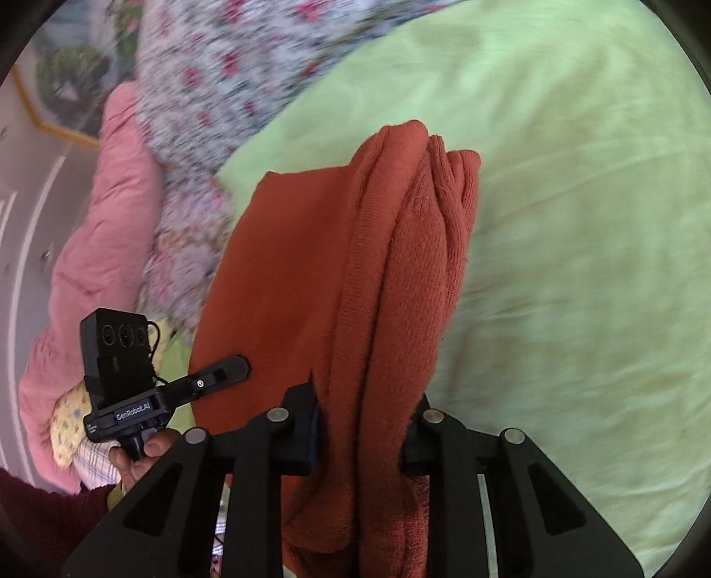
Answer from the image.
Q1. Tell me if the point at column 193, row 271 is nearer to the camera than 370 millimeters.
A) No B) Yes
A1. A) No

Q2. What is the direct line distance between the point at column 420, row 194 and the point at column 193, row 271?
A) 653 millimeters B) 393 millimeters C) 237 millimeters
A2. A) 653 millimeters

Q3. How far from the camera would you say the point at column 268, row 321 is?
A) 162 millimeters B) 75 millimeters
A3. A) 162 millimeters

Q4. Can you tell how far the point at column 312, row 483 is from the camera?
A) 277 millimeters B) 76 millimeters C) 180 millimeters D) 117 millimeters
A4. B) 76 millimeters

Q5. The point at column 564, row 411 vs the point at column 236, row 345: is the first one farther from the camera?
A) No B) Yes
A5. A) No

